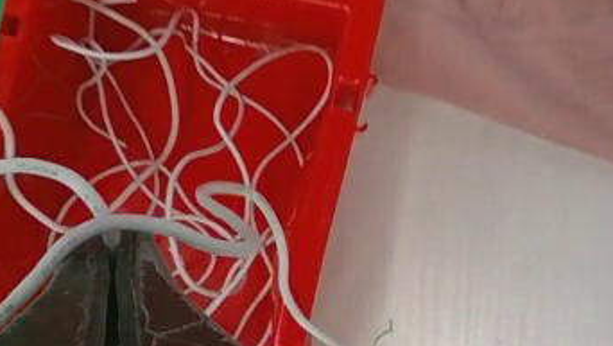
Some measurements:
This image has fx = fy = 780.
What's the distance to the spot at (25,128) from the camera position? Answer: 25.9 cm.
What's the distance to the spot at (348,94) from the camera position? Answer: 24.0 cm.
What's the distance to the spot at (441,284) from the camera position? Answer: 31.6 cm.
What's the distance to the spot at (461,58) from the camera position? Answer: 29.3 cm.
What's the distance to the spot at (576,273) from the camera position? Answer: 31.5 cm.
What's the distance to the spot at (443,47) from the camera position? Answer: 29.1 cm.
